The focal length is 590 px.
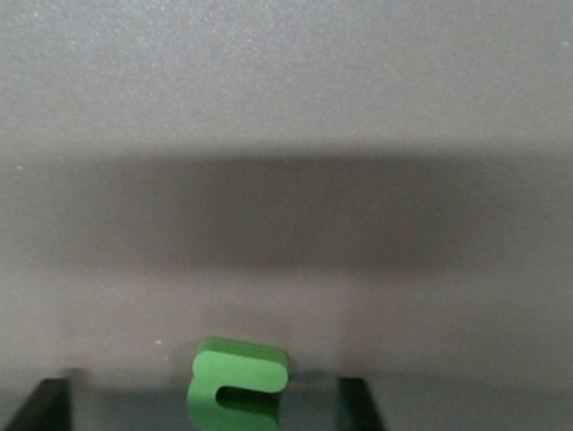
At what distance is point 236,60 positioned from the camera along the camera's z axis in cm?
13.9

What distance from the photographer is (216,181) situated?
0.146 m

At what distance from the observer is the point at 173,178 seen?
0.145 meters

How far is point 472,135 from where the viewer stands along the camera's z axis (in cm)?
14.5

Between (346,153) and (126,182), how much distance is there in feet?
0.180

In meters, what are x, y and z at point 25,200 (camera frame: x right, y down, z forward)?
(-0.066, -0.004, 0.145)

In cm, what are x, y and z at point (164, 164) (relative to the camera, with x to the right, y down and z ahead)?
(-3.0, -1.3, 14.4)

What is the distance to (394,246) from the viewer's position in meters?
0.151

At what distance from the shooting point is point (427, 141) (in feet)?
0.477

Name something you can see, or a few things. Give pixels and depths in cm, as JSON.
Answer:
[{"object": "green letter", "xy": [239, 390], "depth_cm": 15.9}]

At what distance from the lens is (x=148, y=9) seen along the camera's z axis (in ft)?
0.444

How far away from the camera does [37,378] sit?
15.6 centimetres

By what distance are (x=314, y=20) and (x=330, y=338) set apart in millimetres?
80

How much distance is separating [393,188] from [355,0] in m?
0.046

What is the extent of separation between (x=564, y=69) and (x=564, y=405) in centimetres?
8.7
